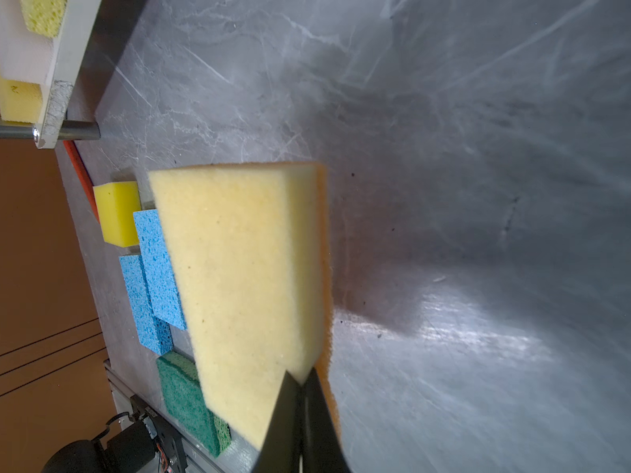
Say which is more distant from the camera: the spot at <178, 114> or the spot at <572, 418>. The spot at <178, 114>.
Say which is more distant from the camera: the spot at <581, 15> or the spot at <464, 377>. The spot at <464, 377>.
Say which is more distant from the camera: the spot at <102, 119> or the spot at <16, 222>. The spot at <16, 222>.
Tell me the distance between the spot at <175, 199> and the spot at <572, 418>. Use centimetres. Around 16.5 cm.
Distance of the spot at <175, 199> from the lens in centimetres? Around 9.2 cm.
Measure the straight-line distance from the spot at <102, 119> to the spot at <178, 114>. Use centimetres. Around 20.4 cm.
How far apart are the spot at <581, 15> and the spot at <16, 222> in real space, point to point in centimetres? Around 84.1 cm.
